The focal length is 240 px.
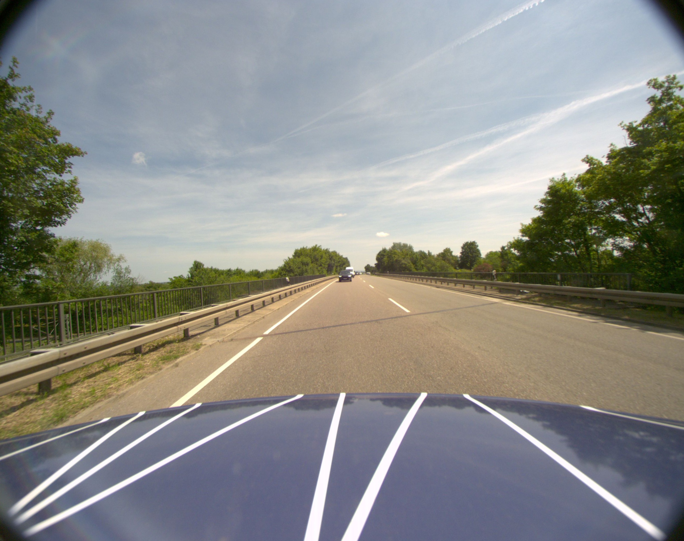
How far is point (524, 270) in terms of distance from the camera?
51.4 feet

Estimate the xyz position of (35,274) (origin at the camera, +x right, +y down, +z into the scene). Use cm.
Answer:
(-938, 5, 731)

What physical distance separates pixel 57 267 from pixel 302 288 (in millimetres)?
13792

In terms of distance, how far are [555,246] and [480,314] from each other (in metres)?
7.68

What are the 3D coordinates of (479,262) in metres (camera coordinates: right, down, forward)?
(44.25, -3.32, 77.87)

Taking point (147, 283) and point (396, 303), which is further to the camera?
point (147, 283)

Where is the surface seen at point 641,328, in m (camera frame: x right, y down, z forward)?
(7.62, 1.42, 6.15)

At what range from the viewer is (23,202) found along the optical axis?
649 cm

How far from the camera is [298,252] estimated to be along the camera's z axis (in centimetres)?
5936

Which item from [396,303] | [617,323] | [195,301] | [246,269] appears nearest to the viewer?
[617,323]

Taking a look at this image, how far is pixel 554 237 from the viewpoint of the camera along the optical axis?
12.9 meters

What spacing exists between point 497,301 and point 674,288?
5392 millimetres

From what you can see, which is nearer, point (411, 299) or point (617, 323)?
point (617, 323)

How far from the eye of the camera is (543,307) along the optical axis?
31.3ft

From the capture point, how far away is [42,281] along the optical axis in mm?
7356

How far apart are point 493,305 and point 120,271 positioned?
150 feet

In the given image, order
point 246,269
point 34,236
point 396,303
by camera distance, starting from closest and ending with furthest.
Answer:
point 34,236, point 396,303, point 246,269

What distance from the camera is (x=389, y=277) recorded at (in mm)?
48591

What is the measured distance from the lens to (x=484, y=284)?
15.7m

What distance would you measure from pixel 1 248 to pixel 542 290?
17.8 meters

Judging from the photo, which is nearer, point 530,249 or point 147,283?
point 530,249

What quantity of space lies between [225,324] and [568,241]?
17.0 metres

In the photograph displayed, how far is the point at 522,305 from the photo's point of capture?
1027cm
